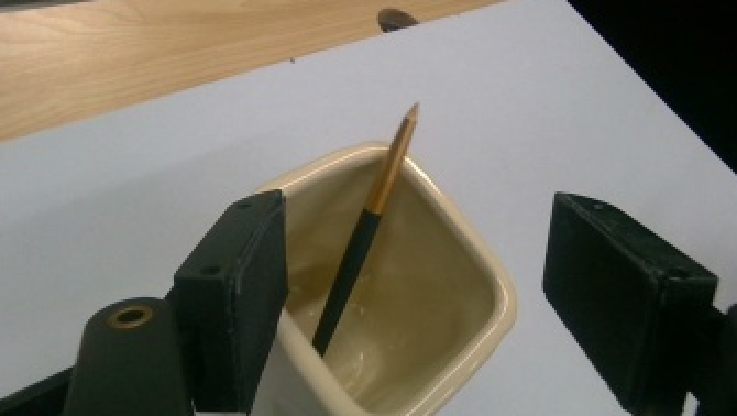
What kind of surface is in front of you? A wooden table partly covered by a white sheet
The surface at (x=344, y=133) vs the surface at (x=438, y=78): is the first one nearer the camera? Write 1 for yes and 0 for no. 1
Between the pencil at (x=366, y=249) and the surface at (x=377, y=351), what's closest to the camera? The pencil at (x=366, y=249)
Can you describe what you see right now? A slim brush-like stick with a dark handle and a golden top stands in a cream-coloured container between two black gripper fingers, over a white sheet on a wooden surface.
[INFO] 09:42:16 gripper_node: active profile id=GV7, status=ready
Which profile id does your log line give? GV7
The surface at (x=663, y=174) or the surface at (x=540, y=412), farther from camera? The surface at (x=663, y=174)
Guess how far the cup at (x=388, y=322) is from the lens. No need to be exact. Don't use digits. Two hundred twenty millimetres
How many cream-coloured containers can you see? There is one cream-coloured container.
